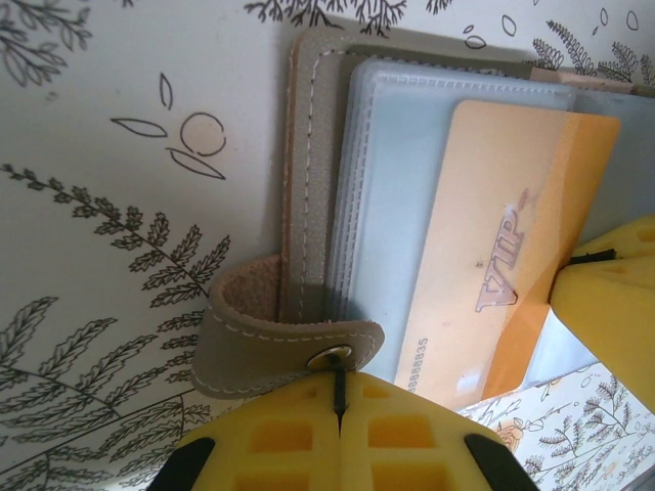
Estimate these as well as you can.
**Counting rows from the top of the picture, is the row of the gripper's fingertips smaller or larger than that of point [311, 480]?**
The row number is smaller for the gripper's fingertips.

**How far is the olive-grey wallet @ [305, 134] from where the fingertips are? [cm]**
Close to 5.9 centimetres.

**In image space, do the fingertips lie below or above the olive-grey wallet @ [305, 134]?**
In the photo, the fingertips are below the olive-grey wallet @ [305, 134].

